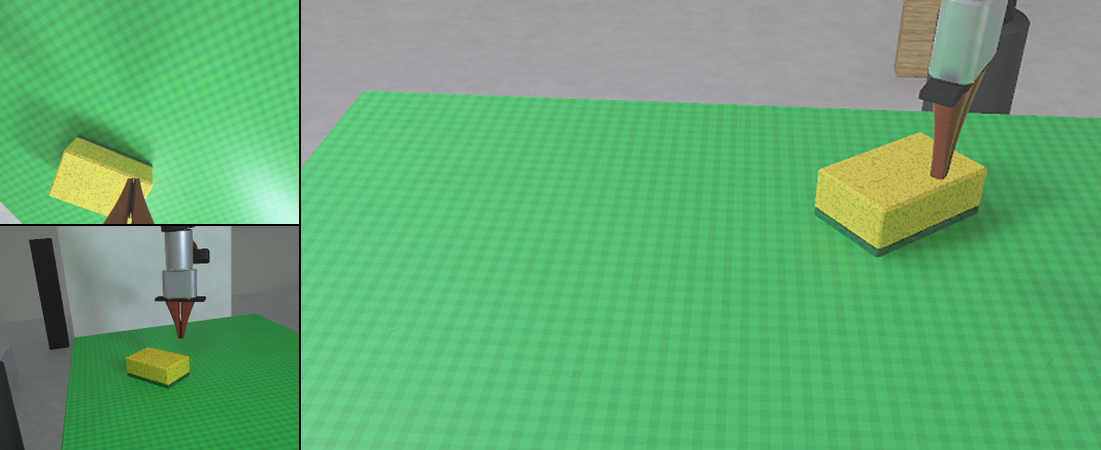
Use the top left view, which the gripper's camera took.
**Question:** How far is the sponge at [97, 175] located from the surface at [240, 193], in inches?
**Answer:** 7.6 inches

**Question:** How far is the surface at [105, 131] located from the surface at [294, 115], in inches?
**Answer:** 8.8 inches

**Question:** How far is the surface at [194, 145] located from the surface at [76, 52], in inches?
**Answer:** 6.7 inches

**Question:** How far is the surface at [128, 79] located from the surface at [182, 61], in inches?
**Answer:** 2.4 inches

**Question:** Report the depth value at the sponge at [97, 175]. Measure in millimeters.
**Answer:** 176 millimeters

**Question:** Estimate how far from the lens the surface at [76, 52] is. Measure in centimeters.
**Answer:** 17.4 centimeters

